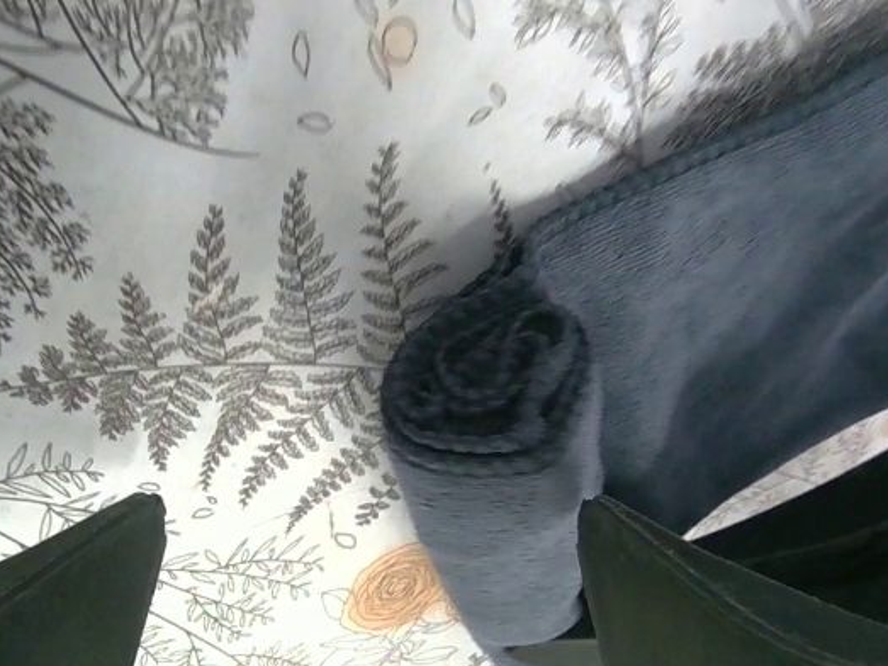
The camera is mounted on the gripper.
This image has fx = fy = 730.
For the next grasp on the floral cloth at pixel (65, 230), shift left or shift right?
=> left
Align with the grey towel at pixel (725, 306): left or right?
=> right
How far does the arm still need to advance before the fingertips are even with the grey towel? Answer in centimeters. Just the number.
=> 8
